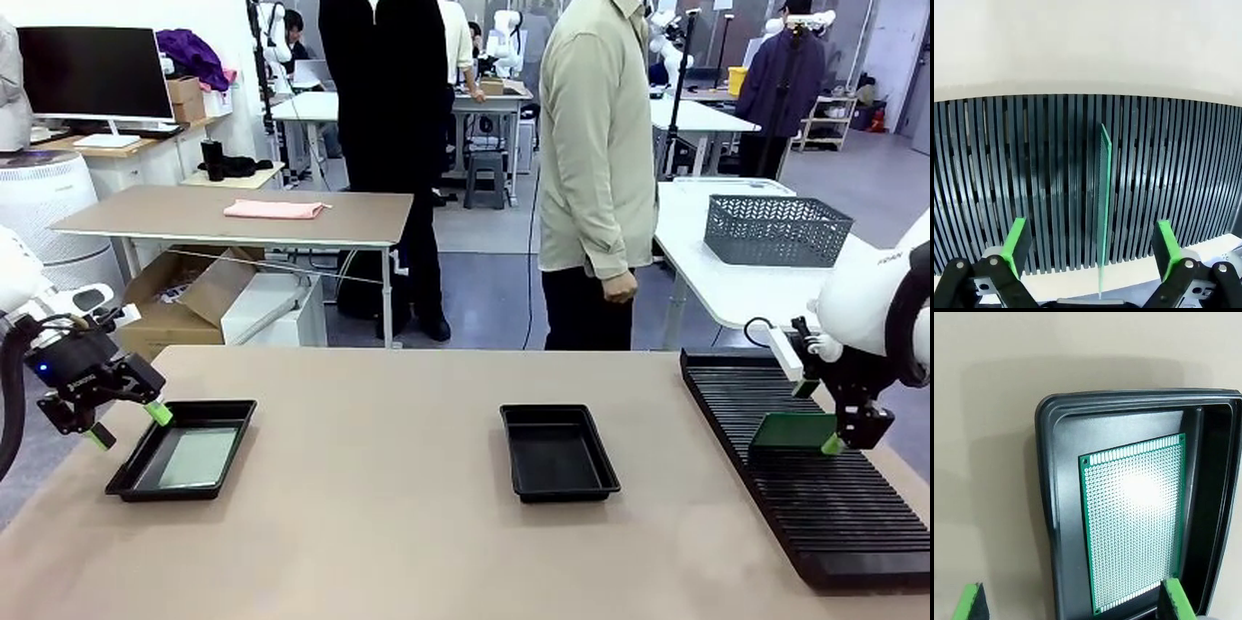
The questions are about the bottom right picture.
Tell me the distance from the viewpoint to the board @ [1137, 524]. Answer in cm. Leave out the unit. 21.4
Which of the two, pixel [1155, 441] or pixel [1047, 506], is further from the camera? pixel [1155, 441]
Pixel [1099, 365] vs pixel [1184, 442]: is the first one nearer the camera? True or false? True
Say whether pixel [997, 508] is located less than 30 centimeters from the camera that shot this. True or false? True
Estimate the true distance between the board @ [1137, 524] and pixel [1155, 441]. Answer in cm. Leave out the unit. 5.7
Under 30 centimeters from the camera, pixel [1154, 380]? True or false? True
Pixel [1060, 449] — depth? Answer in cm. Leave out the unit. 17.1
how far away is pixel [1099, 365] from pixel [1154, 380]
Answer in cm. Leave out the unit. 4.1
